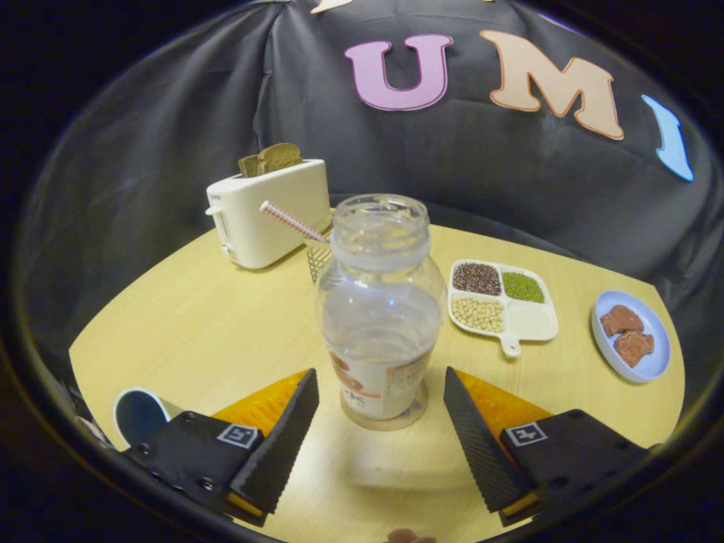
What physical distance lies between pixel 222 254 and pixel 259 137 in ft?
2.286

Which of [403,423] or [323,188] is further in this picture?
[323,188]

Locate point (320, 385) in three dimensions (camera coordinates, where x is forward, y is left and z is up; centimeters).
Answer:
(21.7, 4.4, -12.7)

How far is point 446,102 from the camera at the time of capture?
449 mm

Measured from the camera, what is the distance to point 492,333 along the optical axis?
0.781ft

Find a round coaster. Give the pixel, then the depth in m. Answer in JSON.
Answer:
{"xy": [415, 415], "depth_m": 0.180}

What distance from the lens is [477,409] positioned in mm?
85

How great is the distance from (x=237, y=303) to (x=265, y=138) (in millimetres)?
878

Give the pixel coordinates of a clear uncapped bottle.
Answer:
(379, 316)

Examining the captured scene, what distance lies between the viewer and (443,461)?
13.6 centimetres

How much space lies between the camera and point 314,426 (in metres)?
0.179

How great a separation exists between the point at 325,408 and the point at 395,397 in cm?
9.8

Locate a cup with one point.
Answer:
(139,413)

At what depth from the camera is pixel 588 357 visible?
0.190m

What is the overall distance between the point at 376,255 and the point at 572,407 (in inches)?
10.80

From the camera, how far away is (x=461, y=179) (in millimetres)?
577

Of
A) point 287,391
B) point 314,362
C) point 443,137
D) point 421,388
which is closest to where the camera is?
point 287,391

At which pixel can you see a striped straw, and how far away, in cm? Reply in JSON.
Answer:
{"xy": [291, 222], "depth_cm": 24.5}

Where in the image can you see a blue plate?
(642, 368)

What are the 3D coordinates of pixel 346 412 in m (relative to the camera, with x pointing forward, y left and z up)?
(0.190, 0.017, -0.146)

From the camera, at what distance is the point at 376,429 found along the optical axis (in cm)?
17.3

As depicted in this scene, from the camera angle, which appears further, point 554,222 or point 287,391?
point 554,222
